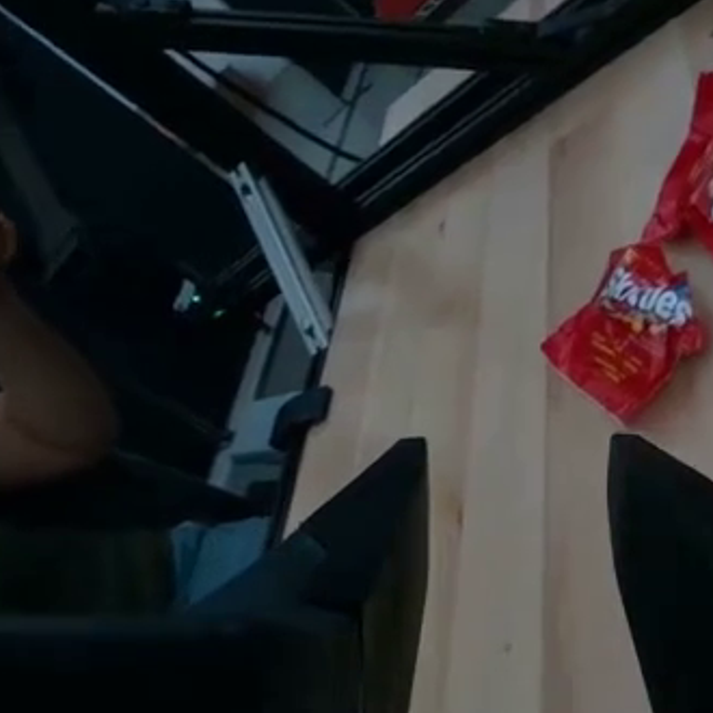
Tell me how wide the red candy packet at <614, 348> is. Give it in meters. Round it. 0.07 meters
